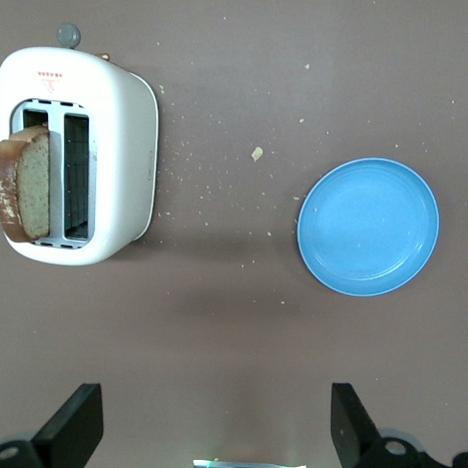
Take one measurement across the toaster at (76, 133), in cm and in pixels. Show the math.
Actual size ≈ 21.6 cm
Opposite edges: (76, 50), (76, 265)
Apparent size = 265 - 50 = 215 px
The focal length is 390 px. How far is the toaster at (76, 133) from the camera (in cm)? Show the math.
Distance from the camera = focal length × actual size / apparent size = 390 × 21.6 / 215 = 39.2 cm
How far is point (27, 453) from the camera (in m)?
0.103
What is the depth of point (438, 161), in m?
0.542
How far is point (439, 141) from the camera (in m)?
0.535
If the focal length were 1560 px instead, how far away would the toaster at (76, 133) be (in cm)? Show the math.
Distance from the camera = focal length × actual size / apparent size = 1560 × 21.6 / 215 = 156.7 cm
